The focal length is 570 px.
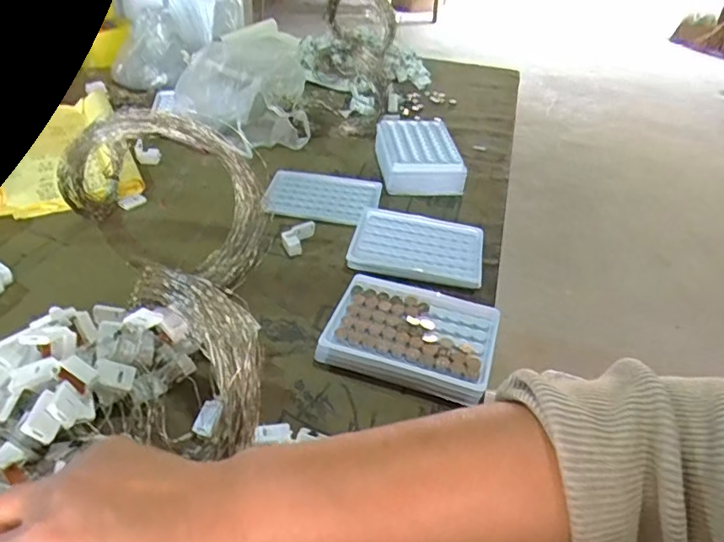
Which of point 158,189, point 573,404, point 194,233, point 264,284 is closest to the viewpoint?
point 573,404

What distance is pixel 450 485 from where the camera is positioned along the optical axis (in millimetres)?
281

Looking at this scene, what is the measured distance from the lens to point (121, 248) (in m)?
0.55

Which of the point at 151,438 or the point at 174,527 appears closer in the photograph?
the point at 174,527

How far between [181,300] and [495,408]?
0.20 m

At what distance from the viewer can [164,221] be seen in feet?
1.97

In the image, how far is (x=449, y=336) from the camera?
456mm

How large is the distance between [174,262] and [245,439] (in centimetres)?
25.9

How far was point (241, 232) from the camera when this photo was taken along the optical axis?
52.3 centimetres

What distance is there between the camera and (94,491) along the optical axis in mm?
251

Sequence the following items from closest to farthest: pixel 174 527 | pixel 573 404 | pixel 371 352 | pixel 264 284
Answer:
pixel 174 527 < pixel 573 404 < pixel 371 352 < pixel 264 284

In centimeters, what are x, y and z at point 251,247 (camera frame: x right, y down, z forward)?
(-10.4, -2.3, 53.3)

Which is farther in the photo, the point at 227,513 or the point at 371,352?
the point at 371,352

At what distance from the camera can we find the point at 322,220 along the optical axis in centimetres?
62.6

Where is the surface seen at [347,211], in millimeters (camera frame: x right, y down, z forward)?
(-16, -67, 639)

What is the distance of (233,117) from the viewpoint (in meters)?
0.77

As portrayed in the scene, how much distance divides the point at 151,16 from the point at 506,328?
1.26 metres

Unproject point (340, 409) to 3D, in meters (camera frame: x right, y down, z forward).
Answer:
(-0.015, 0.102, 0.416)

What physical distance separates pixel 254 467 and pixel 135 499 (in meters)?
0.06

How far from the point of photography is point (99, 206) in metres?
0.58

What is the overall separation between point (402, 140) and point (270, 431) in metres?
0.46

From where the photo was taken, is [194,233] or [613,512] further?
[194,233]

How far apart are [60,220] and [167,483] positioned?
406 millimetres
